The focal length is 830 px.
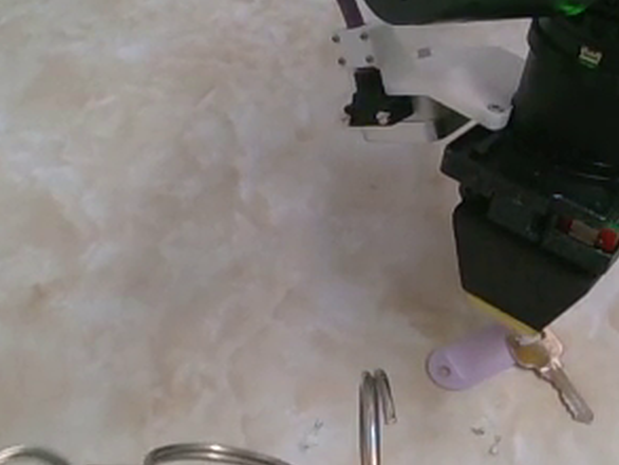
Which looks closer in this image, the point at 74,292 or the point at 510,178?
the point at 510,178

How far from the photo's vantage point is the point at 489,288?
1.072 feet

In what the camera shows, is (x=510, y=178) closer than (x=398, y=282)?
Yes

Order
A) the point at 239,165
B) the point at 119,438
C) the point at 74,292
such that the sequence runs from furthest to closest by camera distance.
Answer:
the point at 239,165 → the point at 74,292 → the point at 119,438

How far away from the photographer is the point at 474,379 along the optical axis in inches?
14.26

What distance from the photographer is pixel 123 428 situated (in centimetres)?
35.5

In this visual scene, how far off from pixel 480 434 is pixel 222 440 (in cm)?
10.8

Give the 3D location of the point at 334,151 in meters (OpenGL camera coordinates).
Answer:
(0.015, 0.045, -0.467)

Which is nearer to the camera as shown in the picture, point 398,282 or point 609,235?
point 609,235

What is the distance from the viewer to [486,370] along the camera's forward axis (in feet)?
1.195

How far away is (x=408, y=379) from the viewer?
0.365m

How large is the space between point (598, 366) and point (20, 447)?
0.252 metres

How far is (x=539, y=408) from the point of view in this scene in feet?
1.152

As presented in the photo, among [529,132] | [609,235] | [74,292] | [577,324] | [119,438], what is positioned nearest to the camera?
[609,235]

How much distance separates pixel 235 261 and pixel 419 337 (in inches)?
3.93

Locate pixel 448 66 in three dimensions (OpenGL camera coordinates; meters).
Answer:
(0.054, 0.064, -0.319)

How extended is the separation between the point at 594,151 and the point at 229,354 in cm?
18.6

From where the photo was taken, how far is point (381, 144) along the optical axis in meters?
0.469

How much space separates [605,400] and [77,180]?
29.3 cm

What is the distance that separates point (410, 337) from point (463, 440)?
57 millimetres

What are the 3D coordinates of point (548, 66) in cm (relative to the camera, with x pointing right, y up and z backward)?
(8.0, 5.5, -27.2)

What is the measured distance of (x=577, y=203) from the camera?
26.8 centimetres

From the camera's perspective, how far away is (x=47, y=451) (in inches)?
13.60
